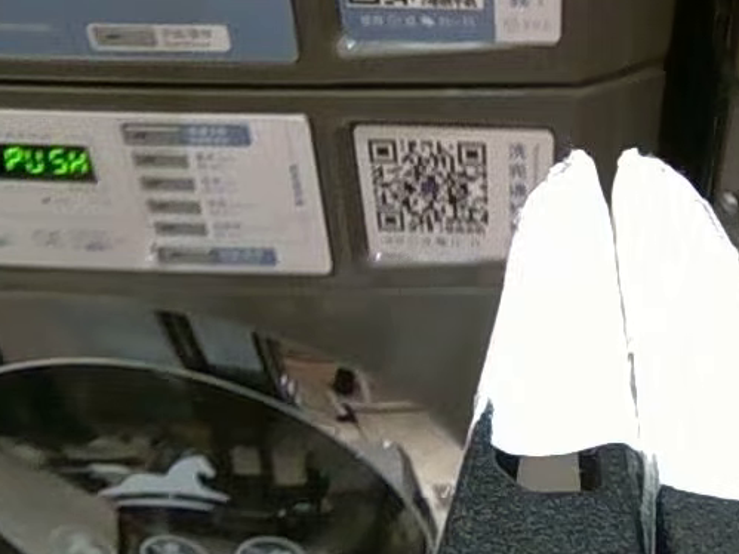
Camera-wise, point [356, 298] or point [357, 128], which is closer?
point [357, 128]
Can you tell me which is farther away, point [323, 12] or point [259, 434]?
point [259, 434]
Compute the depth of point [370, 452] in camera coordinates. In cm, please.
67cm
